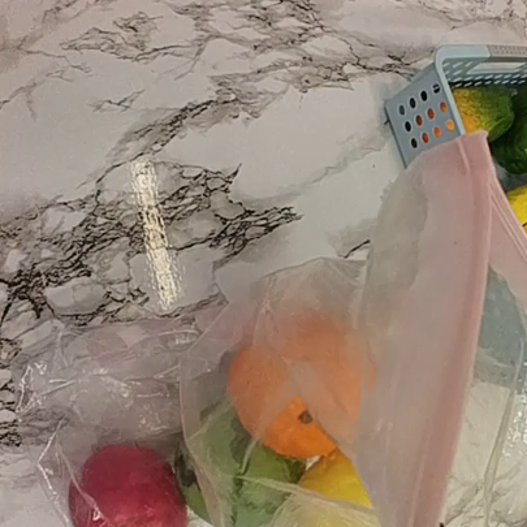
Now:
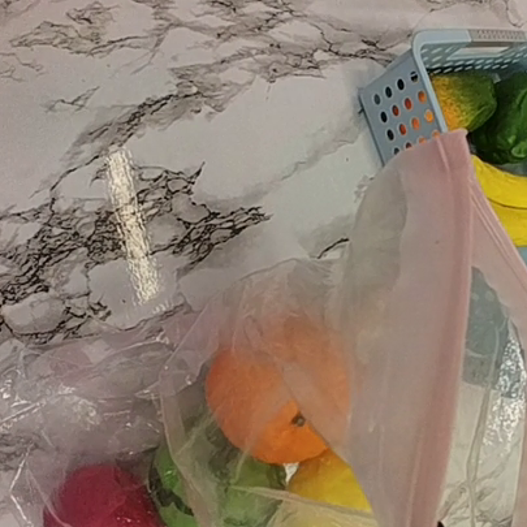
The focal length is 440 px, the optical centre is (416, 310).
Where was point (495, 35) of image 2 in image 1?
[512, 51]
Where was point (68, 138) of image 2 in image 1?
[114, 136]
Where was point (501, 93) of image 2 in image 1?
[518, 106]
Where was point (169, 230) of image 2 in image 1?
[207, 225]
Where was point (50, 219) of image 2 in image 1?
[95, 209]
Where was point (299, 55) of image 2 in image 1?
[330, 68]
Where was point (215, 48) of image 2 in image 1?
[252, 59]
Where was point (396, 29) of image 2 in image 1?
[419, 45]
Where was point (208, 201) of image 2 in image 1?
[244, 199]
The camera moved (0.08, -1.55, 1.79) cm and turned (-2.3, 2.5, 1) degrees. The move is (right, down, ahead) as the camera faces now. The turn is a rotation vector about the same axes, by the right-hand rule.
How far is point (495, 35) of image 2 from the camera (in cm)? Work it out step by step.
Match in image 1: (512, 51)
Lens distortion: too large to triangulate
Estimated depth ≈ 29.8 cm
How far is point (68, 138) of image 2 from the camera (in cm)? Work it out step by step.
Match in image 1: (114, 136)
Lens distortion: too large to triangulate
Estimated depth ≈ 19.1 cm
